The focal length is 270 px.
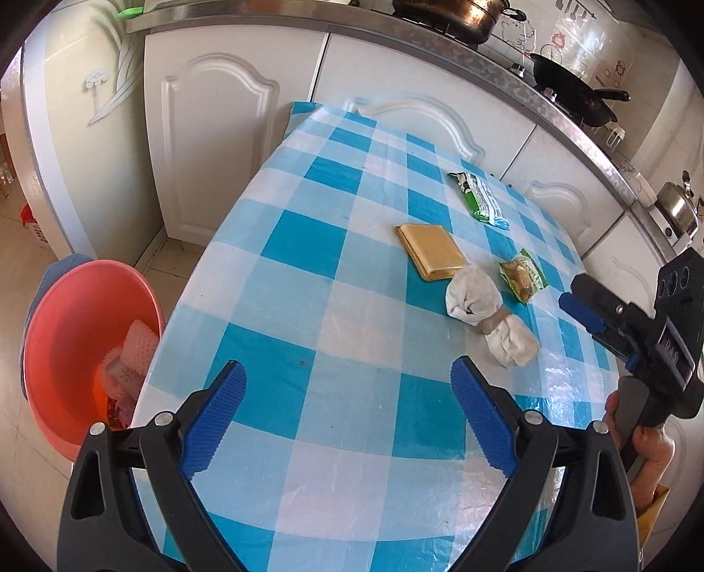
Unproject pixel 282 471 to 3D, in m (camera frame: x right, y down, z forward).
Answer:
(-0.034, 0.096, 0.114)

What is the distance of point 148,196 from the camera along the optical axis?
64.0 cm

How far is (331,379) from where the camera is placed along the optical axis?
0.152 metres

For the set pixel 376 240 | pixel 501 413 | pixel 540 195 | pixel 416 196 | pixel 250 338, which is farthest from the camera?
pixel 540 195

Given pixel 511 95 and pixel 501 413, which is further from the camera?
pixel 511 95

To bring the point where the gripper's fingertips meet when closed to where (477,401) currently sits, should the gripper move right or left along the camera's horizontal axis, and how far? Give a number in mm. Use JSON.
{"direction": "right", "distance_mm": 47}

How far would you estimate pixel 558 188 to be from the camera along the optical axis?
44.6 centimetres

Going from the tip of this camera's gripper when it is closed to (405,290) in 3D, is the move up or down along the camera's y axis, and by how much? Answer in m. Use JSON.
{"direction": "up", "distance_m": 0.032}

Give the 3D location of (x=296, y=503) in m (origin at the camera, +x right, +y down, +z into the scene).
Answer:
(-0.027, 0.113, 0.106)

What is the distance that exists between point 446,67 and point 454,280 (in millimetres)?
386

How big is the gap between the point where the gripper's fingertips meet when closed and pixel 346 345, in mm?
37

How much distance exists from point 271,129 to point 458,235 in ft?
1.339

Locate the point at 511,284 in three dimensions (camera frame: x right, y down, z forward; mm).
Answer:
(171, -4, 245)

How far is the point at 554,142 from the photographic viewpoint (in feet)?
1.196

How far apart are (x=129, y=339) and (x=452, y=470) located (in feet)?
1.271

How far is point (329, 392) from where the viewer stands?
14.7 centimetres

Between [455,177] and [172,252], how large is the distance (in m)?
0.903

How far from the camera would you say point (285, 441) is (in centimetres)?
12.4

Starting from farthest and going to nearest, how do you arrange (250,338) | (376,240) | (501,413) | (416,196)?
(416,196) > (376,240) > (250,338) > (501,413)

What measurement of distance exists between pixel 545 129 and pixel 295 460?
24.48 inches

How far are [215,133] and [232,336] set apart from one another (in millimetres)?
512

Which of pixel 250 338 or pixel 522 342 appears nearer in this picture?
pixel 250 338

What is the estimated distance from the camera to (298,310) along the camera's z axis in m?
0.171

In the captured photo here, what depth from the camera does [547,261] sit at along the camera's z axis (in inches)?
13.31

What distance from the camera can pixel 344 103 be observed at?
40.0cm

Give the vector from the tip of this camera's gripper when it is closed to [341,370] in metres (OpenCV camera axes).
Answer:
(-0.004, 0.015, 0.027)

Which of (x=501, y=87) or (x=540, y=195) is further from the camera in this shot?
(x=540, y=195)
